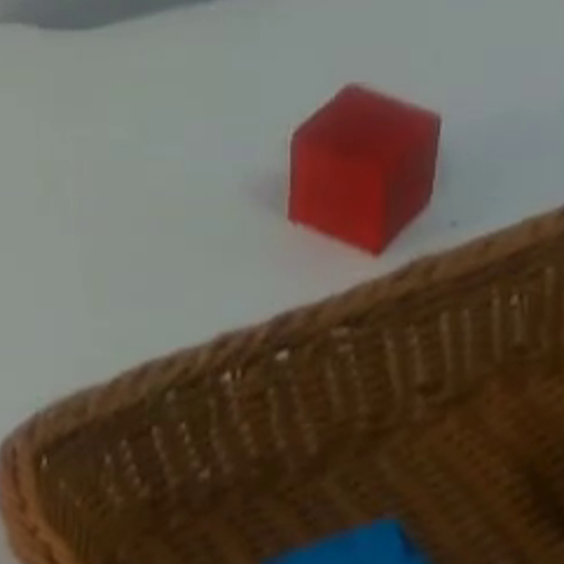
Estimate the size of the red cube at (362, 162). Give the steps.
Real size ≈ 6.5 cm
Edge pixels: (337, 235), (386, 96)
Size in pixels = √((386 - 337)² + (235 - 96)²) = 147 px
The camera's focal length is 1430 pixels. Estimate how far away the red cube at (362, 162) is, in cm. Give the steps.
Distance from the camera = focal length × real size / size in pixels = 1430 × 6.5 / 147 = 63.2 cm
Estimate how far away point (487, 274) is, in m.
0.542
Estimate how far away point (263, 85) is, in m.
0.744
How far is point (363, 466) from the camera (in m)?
0.541
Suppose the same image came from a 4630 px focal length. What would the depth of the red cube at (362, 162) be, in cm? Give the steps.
Distance from the camera = focal length × real size / size in pixels = 4630 × 6.5 / 147 = 204.7 cm
